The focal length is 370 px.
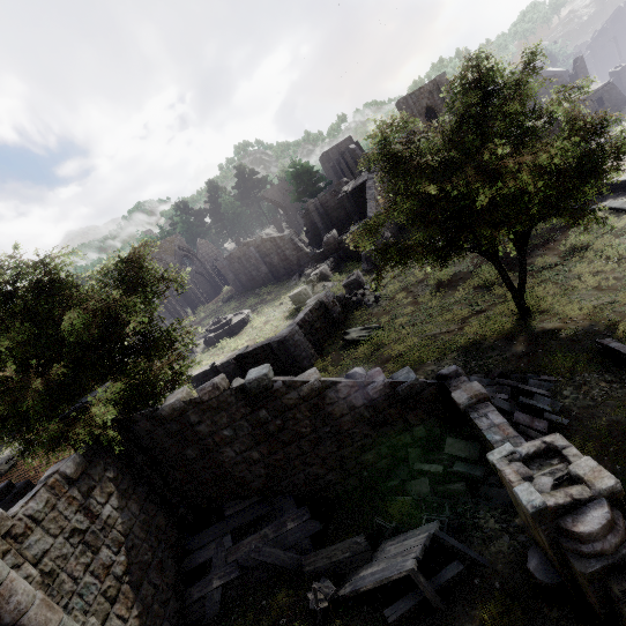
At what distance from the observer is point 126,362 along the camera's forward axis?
13.6m

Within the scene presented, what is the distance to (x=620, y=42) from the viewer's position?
69029 mm

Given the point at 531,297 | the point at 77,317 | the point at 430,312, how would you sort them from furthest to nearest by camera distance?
the point at 430,312 → the point at 531,297 → the point at 77,317

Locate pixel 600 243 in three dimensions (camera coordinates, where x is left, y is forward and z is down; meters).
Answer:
(-13.72, 17.28, -3.33)

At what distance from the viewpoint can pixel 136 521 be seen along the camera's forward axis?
952 centimetres

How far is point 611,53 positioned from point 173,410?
4108 inches

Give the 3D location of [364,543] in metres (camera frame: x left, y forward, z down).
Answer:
(-1.27, 8.72, 5.65)

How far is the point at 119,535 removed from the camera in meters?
8.88

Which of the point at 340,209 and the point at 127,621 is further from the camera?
the point at 340,209

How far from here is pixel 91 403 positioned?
394 inches

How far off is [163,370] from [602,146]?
15.3 metres

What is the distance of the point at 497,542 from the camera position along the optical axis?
779 centimetres

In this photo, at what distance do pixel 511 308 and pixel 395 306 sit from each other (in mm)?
7760

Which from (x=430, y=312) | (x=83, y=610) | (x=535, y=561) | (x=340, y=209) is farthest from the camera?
(x=340, y=209)

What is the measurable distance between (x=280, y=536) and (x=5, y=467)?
24.2 meters

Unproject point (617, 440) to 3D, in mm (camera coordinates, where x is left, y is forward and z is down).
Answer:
(-7556, 8704, 3163)

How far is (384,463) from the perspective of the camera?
1083 centimetres

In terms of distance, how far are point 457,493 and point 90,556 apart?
8.75 metres

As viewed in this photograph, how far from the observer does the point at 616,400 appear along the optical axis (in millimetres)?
9737

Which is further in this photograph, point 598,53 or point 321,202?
point 598,53

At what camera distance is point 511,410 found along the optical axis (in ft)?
33.8

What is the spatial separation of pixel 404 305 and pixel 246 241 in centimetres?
2553

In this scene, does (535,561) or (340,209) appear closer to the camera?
(535,561)
